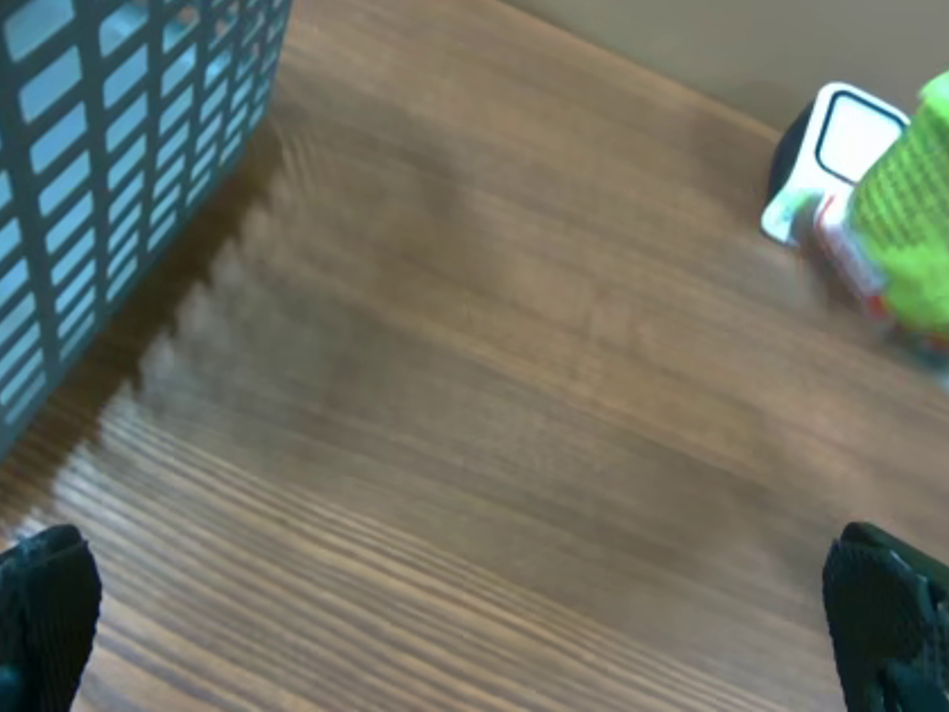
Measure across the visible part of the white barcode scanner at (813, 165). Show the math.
Actual size ≈ 13.8 cm
Opposite edges: (762, 223), (873, 98)
Apparent size = √((873 - 762)² + (223 - 98)²) = 167 px
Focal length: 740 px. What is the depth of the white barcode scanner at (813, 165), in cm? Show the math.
Distance = focal length · actual size / apparent size = 740 · 13.8 / 167 = 61.1 cm
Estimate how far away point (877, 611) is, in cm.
8.4
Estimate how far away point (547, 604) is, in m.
0.388
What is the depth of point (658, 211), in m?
0.587
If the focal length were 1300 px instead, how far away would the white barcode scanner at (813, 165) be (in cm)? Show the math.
Distance = focal length · actual size / apparent size = 1300 · 13.8 / 167 = 107.4 cm
